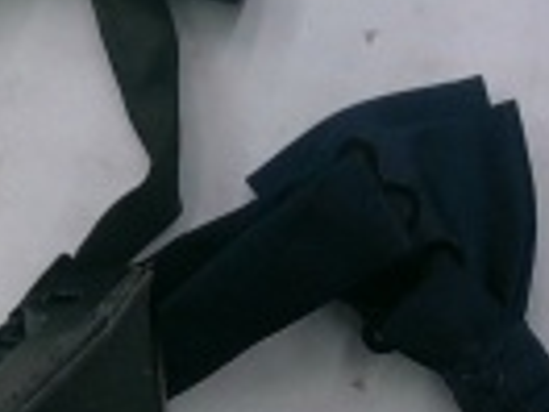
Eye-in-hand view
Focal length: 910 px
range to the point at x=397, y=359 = 16 centimetres
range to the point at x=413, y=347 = 15 centimetres
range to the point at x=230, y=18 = 19 centimetres
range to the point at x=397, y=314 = 15 centimetres
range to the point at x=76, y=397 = 8 centimetres
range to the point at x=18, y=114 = 19 centimetres
